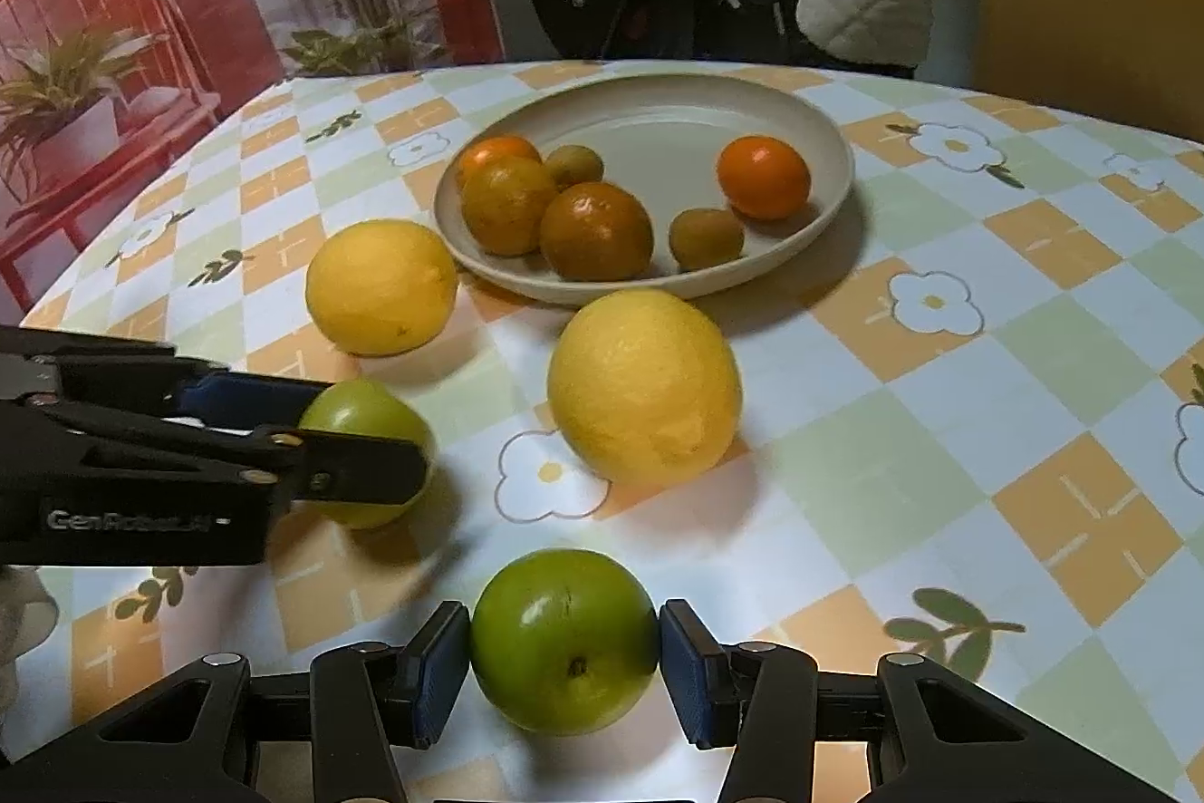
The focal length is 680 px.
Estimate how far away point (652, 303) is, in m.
0.187
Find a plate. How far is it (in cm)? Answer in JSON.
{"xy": [658, 133], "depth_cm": 33.3}
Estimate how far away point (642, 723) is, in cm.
17.2
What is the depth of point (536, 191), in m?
0.268
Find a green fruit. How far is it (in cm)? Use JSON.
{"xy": [562, 637], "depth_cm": 12.7}
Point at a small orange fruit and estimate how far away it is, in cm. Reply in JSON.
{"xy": [764, 174], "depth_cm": 24.8}
